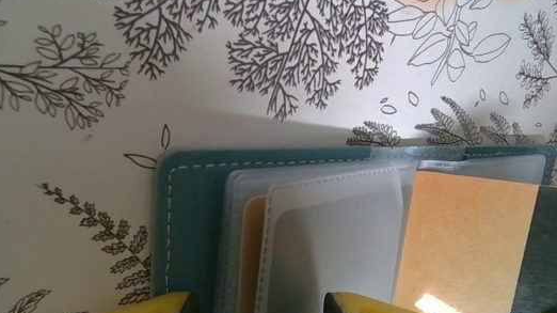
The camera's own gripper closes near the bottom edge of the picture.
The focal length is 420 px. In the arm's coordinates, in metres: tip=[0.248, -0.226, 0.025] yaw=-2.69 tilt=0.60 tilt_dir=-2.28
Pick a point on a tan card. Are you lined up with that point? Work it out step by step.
Tan card: pixel (459, 244)
Going straight down, the gripper lands at: (255, 304)
Error right in the picture ≈ 0.061 m
Error up in the picture ≈ 0.003 m
Picture right, in the arm's axes = (cos(yaw), sin(yaw)) = (cos(-2.69), sin(-2.69)) = (-0.900, -0.436)
Picture up, in the arm's axes = (-sin(yaw), cos(yaw)) = (0.436, -0.900)
Move = error right · picture right + error up · picture up = 0.061 · (-0.900, -0.436) + 0.003 · (0.436, -0.900) = (-0.054, -0.029) m
Target = tip + move = (0.248, -0.226) + (-0.054, -0.029) = (0.194, -0.255) m
Distance to move = √((-0.054)² + (-0.029)²) = 0.061 m
Lined up (within 0.02 m)? 0.061 ≥ 0.02, so no
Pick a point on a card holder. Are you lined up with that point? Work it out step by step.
Card holder: pixel (182, 223)
Going straight down, the gripper lands at: (255, 304)
Error right in the picture ≈ -0.014 m
Error up in the picture ≈ 0.020 m
Picture right, in the arm's axes = (cos(yaw), sin(yaw)) = (cos(-2.69), sin(-2.69)) = (-0.900, -0.436)
Picture up, in the arm's axes = (-sin(yaw), cos(yaw)) = (0.436, -0.900)
Move = error right · picture right + error up · picture up = -0.014 · (-0.900, -0.436) + 0.020 · (0.436, -0.900) = (0.021, -0.012) m
Target = tip + move = (0.248, -0.226) + (0.021, -0.012) = (0.269, -0.238) m
Distance to move = √(0.021² + (-0.012)²) = 0.024 m
Lined up (within 0.02 m)? 0.024 ≥ 0.02, so no
